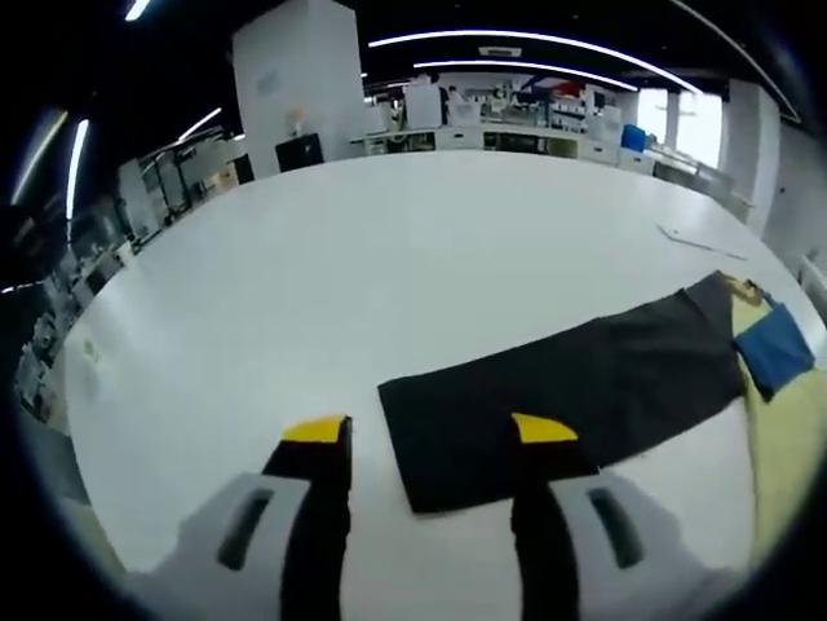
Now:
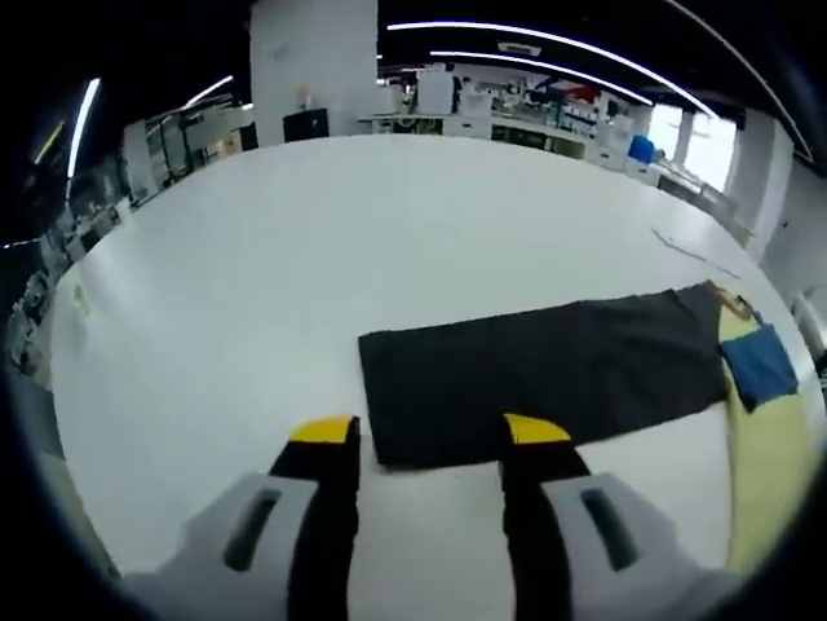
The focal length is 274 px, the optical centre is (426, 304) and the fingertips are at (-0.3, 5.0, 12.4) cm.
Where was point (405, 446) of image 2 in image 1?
[427, 479]
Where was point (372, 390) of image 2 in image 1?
[396, 434]
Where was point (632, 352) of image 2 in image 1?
[648, 366]
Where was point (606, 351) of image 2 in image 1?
[622, 367]
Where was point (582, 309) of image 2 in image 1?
[598, 326]
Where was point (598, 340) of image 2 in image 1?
[615, 356]
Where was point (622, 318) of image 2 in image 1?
[637, 332]
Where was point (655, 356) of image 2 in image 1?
[670, 366]
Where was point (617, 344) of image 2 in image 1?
[633, 360]
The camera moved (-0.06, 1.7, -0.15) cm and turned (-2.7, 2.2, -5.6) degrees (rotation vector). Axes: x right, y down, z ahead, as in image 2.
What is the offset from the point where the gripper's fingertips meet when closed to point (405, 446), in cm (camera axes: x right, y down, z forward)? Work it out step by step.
Match in image 1: (427, 479)
Lens distortion: too large to triangulate
Depth by eye ≈ 12.4 cm
Right of the camera ≈ -1.0 cm
Down from the camera ≈ 7.1 cm
Offset = (right, down, depth) - fingertips = (-1.0, 7.1, 12.4) - (-0.3, 5.0, 12.4) = (-0.7, 2.1, 0.0) cm
Between the fingers? no
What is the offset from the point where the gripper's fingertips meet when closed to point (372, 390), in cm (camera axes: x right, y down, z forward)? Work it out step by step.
Match in image 1: (396, 434)
Lens distortion: too large to triangulate
Depth by eye ≈ 14.8 cm
Right of the camera ≈ -3.0 cm
Down from the camera ≈ 4.8 cm
Offset = (right, down, depth) - fingertips = (-3.0, 4.8, 14.8) - (-0.3, 5.0, 12.4) = (-2.7, -0.2, 2.4) cm
Between the fingers? no
